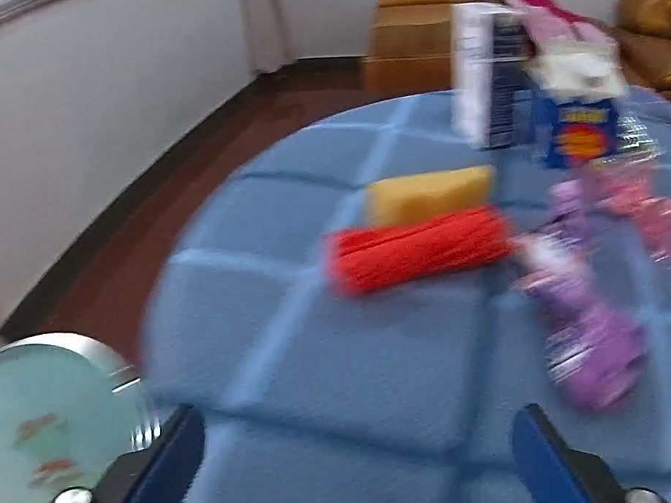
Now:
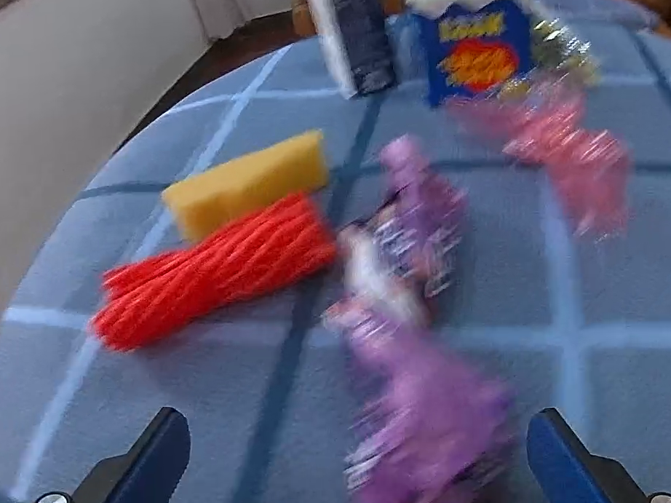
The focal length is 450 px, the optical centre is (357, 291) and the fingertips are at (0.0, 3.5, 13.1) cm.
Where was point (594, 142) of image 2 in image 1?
[666, 205]
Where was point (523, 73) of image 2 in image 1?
[612, 154]
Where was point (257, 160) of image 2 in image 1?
[449, 178]
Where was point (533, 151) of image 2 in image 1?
[623, 206]
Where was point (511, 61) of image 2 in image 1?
[605, 144]
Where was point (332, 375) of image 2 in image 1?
[521, 323]
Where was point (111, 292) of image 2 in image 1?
[337, 248]
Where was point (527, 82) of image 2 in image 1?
[616, 160]
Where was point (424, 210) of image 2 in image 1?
[586, 227]
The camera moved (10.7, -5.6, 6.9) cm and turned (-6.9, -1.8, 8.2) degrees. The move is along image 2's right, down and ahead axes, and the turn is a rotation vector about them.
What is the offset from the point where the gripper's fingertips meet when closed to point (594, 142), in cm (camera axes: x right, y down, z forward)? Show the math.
Match in image 1: (666, 205)
Lens distortion: too large to triangulate
Depth by eye ≈ 16.9 cm
Right of the camera ≈ 10.4 cm
Down from the camera ≈ -6.5 cm
Offset = (right, down, depth) − fingertips = (10.4, -6.5, 16.9) − (0.0, 3.5, 13.1) = (10.4, -10.0, 3.8) cm
Between the fingers? no
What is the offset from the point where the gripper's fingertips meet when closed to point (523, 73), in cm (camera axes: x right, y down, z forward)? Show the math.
Match in image 1: (612, 154)
Lens distortion: too large to triangulate
Depth by eye ≈ 25.0 cm
Right of the camera ≈ 10.7 cm
Down from the camera ≈ -14.0 cm
Offset = (right, down, depth) − fingertips = (10.7, -14.0, 25.0) − (0.0, 3.5, 13.1) = (10.7, -17.5, 11.9) cm
Between the fingers? no
